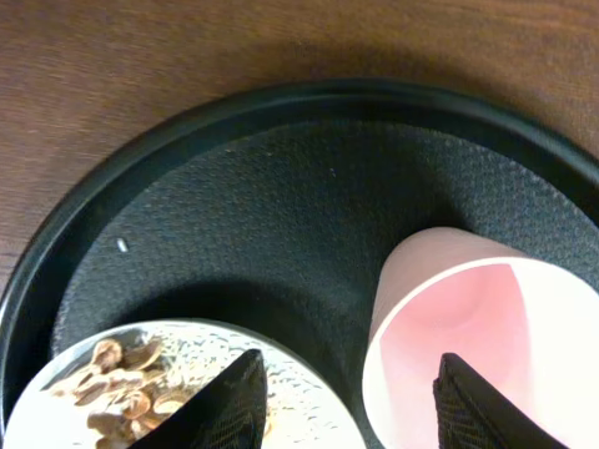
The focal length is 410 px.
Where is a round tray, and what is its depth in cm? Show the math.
Pixel: (236, 223)
Opposite edges: (349, 407), (350, 80)
Size in pixels = √((350 − 349)² + (407 − 80)²) = 327 px
Actual size ≈ 16.6 cm
Distance = focal length × actual size ÷ size in pixels = 410 × 16.6 ÷ 327 = 20.8 cm
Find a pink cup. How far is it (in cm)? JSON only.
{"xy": [474, 301], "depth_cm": 19.5}
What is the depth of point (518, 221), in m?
0.195
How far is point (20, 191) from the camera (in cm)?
20.2
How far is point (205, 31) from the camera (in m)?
0.186
